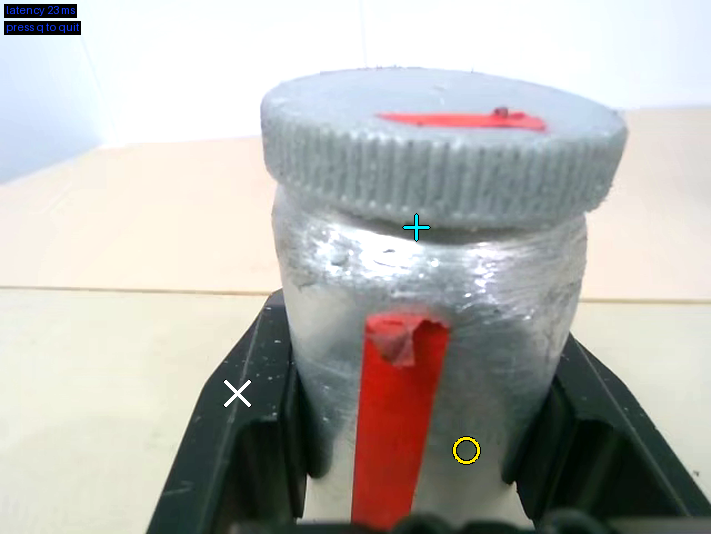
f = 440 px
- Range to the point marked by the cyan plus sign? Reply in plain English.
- Maybe 5.3 cm.
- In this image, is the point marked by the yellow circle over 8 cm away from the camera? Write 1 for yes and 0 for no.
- 0
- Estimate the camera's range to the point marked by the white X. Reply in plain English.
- Around 6.0 cm.
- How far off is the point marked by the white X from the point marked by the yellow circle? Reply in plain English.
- It's about 3.3 cm.
